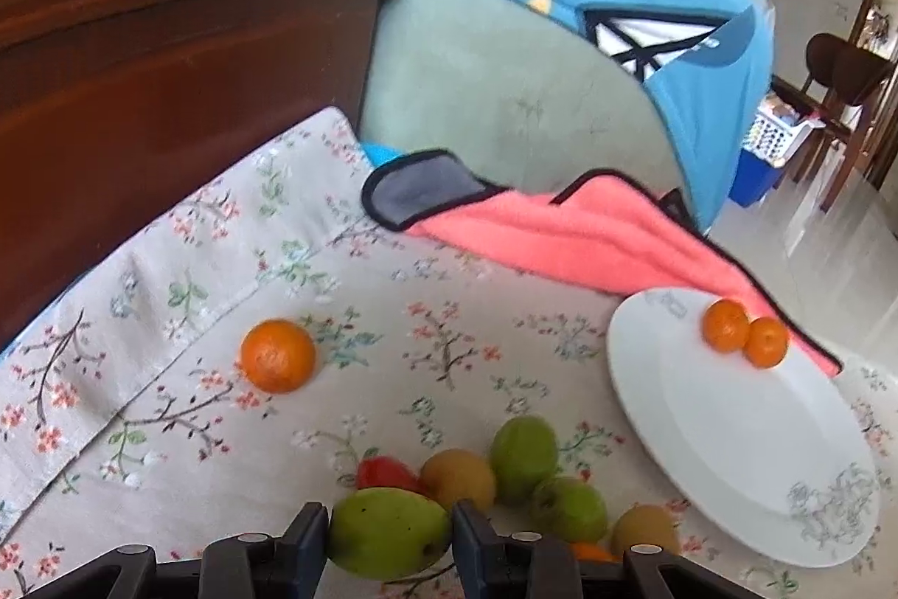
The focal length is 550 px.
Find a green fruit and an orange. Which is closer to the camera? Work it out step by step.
Green fruit: at (383, 532), depth ≈ 13.1 cm
Orange: at (276, 352), depth ≈ 21.9 cm
Depths: 13.1 < 21.9
Closer to the camera: green fruit
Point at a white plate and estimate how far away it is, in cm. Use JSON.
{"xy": [771, 456], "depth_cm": 25.3}
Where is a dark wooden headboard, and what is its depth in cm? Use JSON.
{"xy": [1, 119], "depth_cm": 14.7}
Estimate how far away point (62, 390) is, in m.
0.187
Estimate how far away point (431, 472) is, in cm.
19.6
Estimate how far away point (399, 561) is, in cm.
13.1
